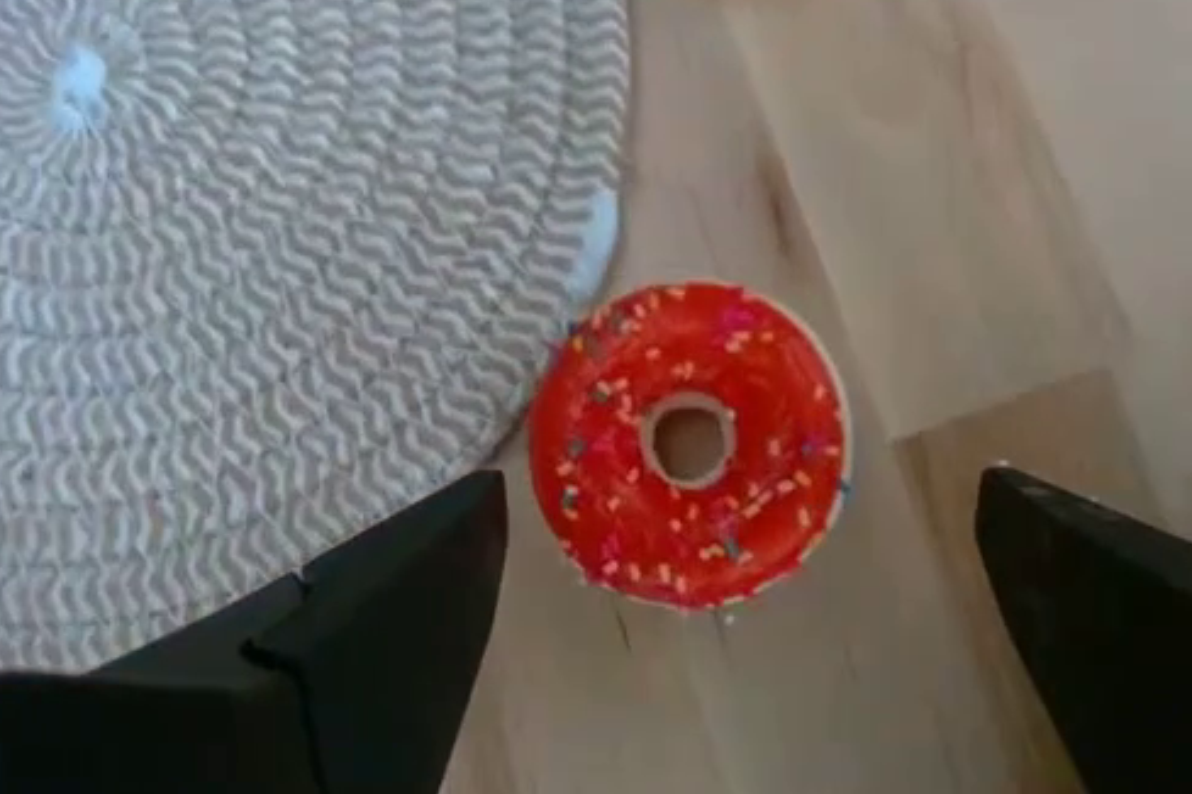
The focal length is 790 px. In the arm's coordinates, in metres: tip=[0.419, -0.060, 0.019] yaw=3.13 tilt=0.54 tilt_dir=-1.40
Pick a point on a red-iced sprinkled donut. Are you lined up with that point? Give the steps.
Red-iced sprinkled donut: at (691, 347)
Going straight down, the gripper lands at: (758, 501)
Gap right in the image ≈ -0.009 m
Gap up in the image ≈ 0.023 m
Image right, in the arm's axes = (cos(yaw), sin(yaw)) = (cos(3.13), sin(3.13)) = (-1.000, 0.012)
Image up, in the arm's axes = (-sin(yaw), cos(yaw)) = (-0.012, -1.000)
Move = gap right × image right + gap up × image up = -0.009 × (-1.000, 0.012) + 0.023 × (-0.012, -1.000) = (0.009, -0.023) m
New position = tip + move = (0.419, -0.060) + (0.009, -0.023) = (0.428, -0.083) m
Length of the move = √(0.009² + (-0.023)²) = 0.025 m
Lined up (within 0.02 m)? 0.025 ≥ 0.02, so no
